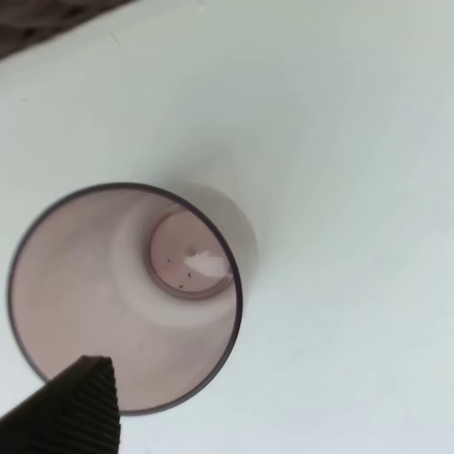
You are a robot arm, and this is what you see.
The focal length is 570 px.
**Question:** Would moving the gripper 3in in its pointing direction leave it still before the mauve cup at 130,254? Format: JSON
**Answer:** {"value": true}

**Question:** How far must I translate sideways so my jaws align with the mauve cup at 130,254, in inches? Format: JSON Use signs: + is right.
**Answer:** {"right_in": -2.6}

